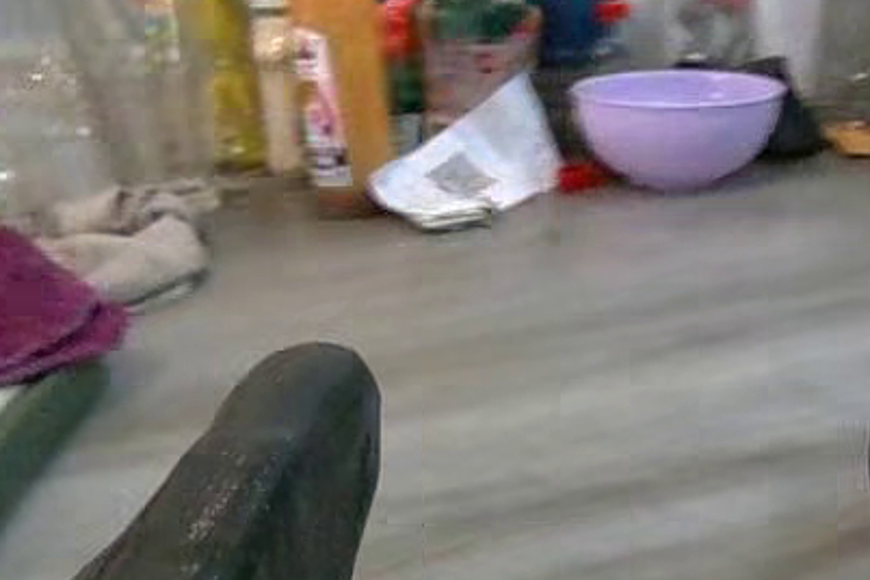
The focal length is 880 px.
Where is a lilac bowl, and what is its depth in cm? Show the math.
Pixel: (706, 143)
Edge pixels: (583, 129), (771, 129)
Span in pixels = 771 - 583 = 188 px
True span ≈ 12.2 cm
Depth = focal length · true span / span in pixels = 880 · 12.2 / 188 = 57.1 cm
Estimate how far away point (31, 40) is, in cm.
55.0
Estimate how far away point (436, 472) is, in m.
0.294
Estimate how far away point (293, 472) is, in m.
0.072
